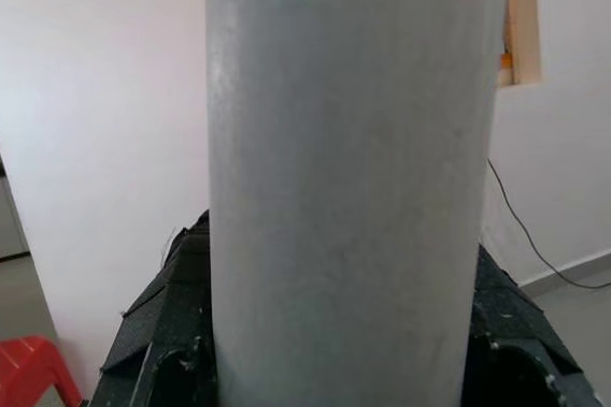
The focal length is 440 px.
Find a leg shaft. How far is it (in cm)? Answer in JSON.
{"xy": [350, 165], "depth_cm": 5.2}
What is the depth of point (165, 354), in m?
0.058
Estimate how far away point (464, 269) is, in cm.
5.7
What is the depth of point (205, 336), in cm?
6.1
